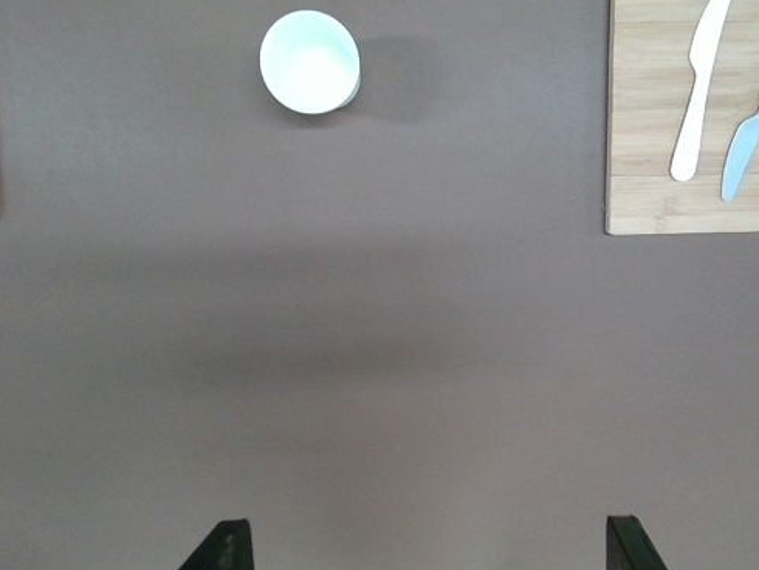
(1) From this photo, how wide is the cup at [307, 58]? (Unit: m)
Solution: approx. 0.077 metres
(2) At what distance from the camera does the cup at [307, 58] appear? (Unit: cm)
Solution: approx. 50.7 centimetres
